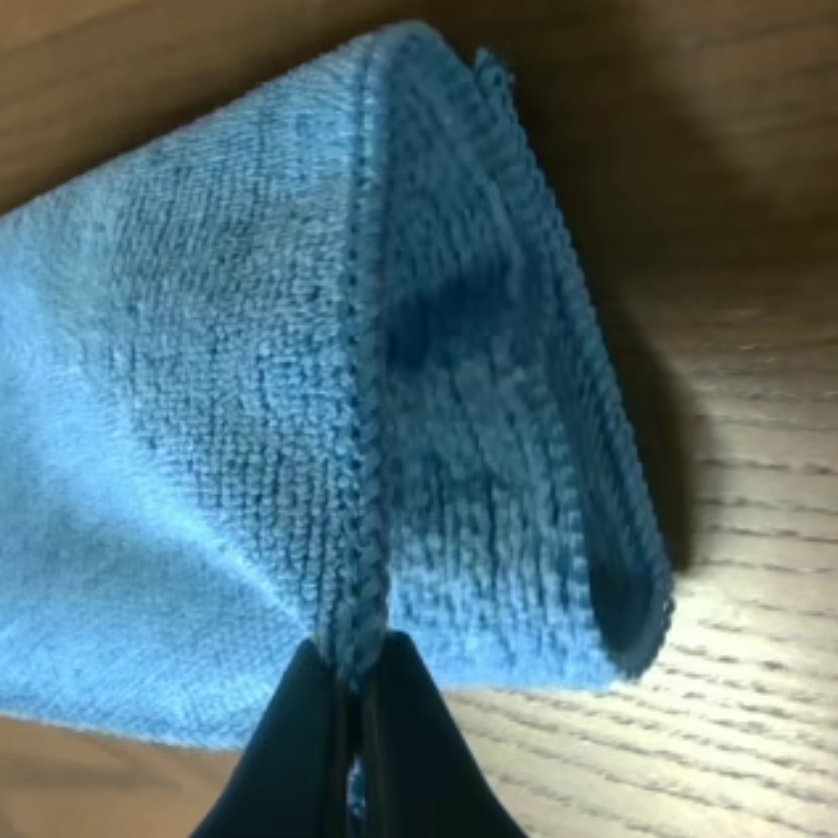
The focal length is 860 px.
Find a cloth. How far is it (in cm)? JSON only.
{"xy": [212, 426], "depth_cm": 10.7}
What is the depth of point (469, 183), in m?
0.112
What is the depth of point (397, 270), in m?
0.109
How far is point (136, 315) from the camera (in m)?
0.124
